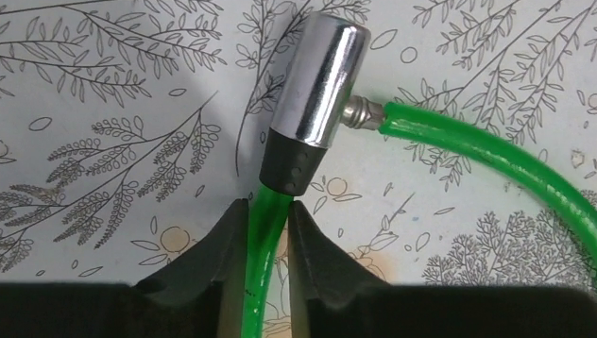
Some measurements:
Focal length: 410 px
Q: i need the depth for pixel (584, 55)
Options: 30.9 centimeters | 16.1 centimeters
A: 16.1 centimeters
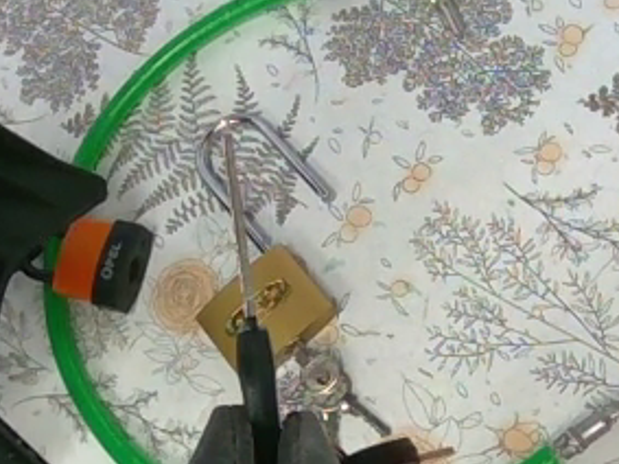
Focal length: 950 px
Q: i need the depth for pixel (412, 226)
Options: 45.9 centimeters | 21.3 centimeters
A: 45.9 centimeters
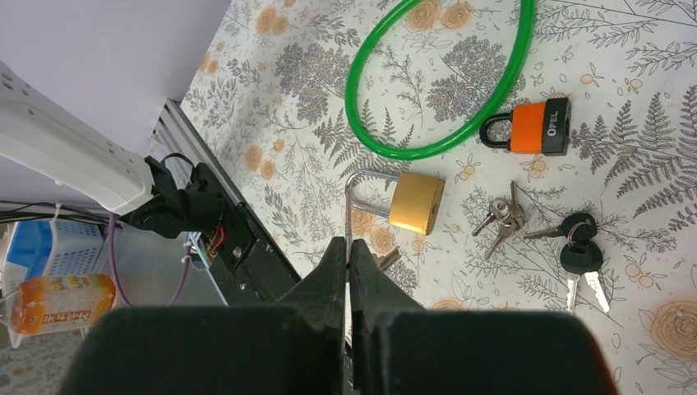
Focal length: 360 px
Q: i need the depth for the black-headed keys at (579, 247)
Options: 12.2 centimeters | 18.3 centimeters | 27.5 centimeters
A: 27.5 centimeters
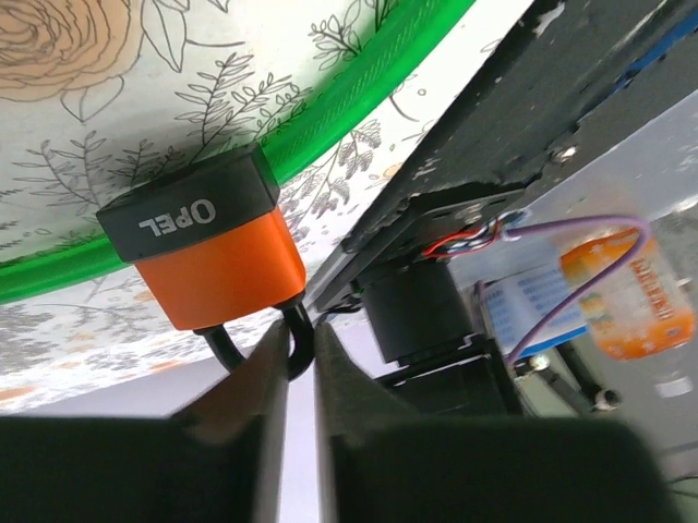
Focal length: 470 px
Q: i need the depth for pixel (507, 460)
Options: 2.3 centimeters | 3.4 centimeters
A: 3.4 centimeters
